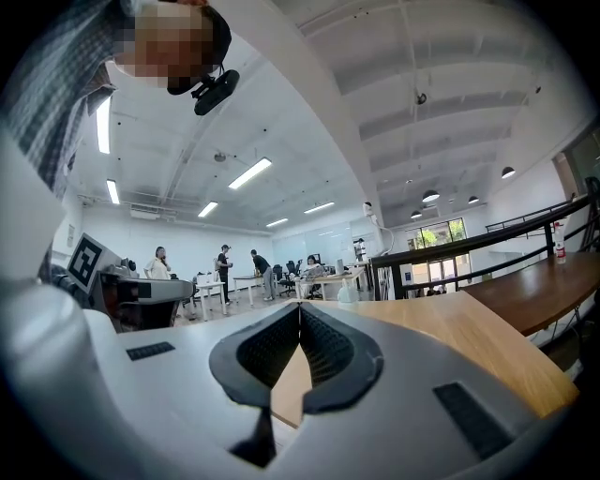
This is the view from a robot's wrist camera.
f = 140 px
Distance from camera to the surface at (x=331, y=254) minus distance to the surface at (x=262, y=145): what is it, in meters? -> 2.7 metres
Along the viewing direction, how far away is the surface at (x=335, y=170), in meters? -> 4.2 metres
What's the distance from my viewpoint to the surface at (x=347, y=171), in meters? -> 4.3 metres
How much distance lies between the surface at (x=420, y=266) and the surface at (x=262, y=145), point to point, in meters? -> 8.5 metres
How far is the surface at (x=289, y=117) from where the picture was taken, in meters? -> 2.2 metres
